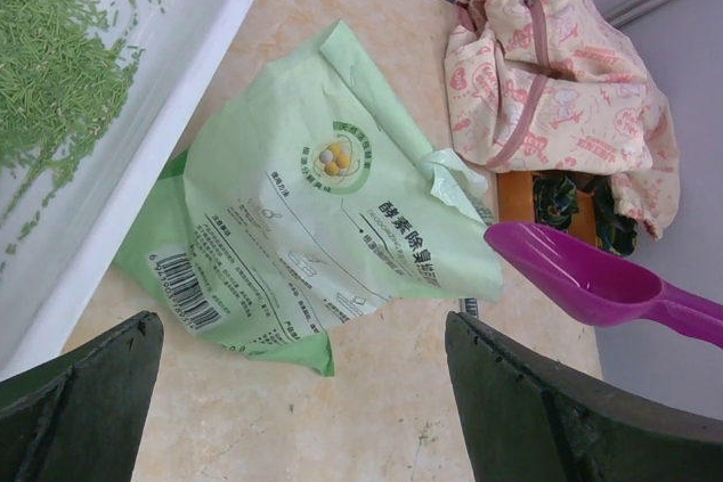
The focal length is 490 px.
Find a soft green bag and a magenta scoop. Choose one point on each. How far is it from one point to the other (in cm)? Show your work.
Soft green bag: pixel (309, 220), depth ≈ 31.0 cm
Magenta scoop: pixel (608, 292), depth ≈ 34.2 cm
Difference in the image plane ≈ 21.5 cm
Depth difference = 34.2 - 31.0 = 3.2 cm
Straight-line distance = √(difference in the image plane² + depth difference²) = √(21.5² + 3.2²) = 21.7 cm
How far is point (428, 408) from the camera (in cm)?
55.0
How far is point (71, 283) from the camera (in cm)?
23.0
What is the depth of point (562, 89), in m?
0.625
